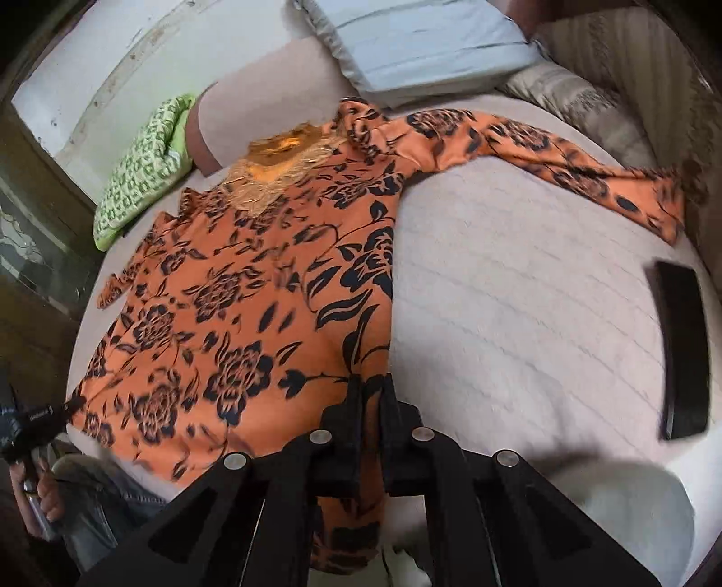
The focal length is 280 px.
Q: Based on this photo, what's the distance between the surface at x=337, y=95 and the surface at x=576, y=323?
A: 63.5 centimeters
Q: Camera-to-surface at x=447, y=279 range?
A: 21.9 centimeters
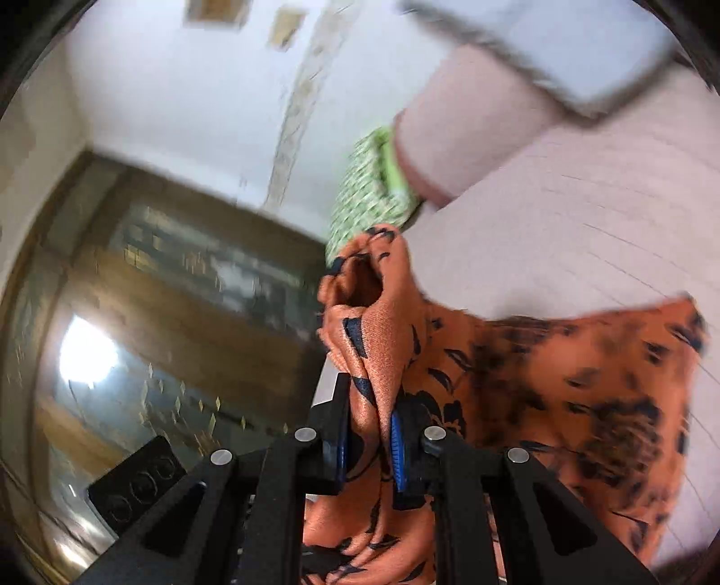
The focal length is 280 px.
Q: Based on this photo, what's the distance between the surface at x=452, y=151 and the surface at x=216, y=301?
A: 136.1 centimeters
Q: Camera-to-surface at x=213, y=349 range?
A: 133.6 centimeters
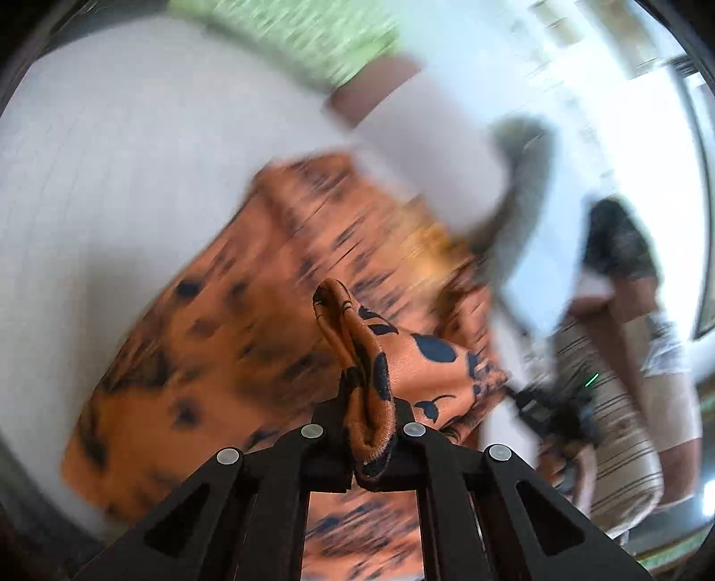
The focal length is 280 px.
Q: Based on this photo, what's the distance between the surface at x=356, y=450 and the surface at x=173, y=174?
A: 32.4 centimeters
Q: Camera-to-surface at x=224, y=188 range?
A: 27.9 centimeters
